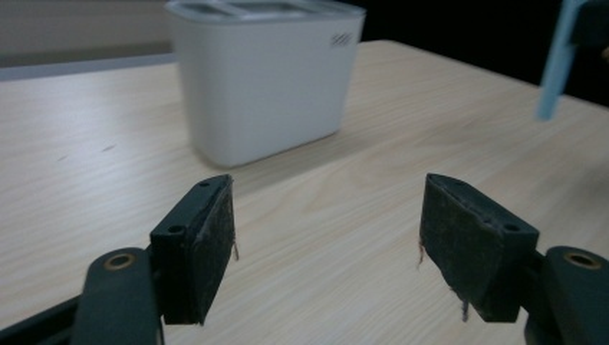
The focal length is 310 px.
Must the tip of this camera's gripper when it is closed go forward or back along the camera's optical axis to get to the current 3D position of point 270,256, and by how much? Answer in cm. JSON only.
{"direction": "forward", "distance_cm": 7.4}

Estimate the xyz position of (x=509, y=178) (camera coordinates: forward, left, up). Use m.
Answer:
(0.283, -0.187, -0.006)

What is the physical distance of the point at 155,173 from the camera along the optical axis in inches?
9.52

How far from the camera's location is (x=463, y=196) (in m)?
0.07

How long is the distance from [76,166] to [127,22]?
1397mm

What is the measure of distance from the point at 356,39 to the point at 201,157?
164 mm

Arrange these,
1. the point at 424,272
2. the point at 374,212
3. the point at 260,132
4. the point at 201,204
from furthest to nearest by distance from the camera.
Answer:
the point at 260,132 > the point at 374,212 > the point at 424,272 > the point at 201,204

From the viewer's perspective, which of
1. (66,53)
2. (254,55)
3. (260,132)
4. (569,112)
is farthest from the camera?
(66,53)

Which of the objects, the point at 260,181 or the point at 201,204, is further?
the point at 260,181

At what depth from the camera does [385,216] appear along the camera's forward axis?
22.6cm

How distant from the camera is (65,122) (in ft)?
0.96

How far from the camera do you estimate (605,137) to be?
383mm

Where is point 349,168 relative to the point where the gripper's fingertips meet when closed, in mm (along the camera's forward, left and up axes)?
(158, -30, 11)

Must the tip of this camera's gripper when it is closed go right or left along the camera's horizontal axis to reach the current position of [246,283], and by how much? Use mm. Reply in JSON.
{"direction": "left", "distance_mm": 42}

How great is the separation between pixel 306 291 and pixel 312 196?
0.08 meters

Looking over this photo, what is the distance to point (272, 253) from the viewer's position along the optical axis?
189 millimetres

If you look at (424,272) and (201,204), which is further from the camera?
(424,272)

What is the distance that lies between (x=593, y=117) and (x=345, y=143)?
15.63 inches

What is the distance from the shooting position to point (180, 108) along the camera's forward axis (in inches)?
13.24

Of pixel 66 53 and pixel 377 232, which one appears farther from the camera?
pixel 66 53

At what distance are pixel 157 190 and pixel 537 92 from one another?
578mm

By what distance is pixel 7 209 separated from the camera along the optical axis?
0.650 feet

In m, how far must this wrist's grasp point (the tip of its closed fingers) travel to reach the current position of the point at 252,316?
0.09

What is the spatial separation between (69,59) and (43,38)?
0.10 m

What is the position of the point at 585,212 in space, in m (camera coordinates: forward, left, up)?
(0.252, -0.228, -0.032)

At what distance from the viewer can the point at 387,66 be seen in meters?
0.54

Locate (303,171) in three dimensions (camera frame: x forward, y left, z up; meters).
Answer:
(0.261, 0.001, 0.001)
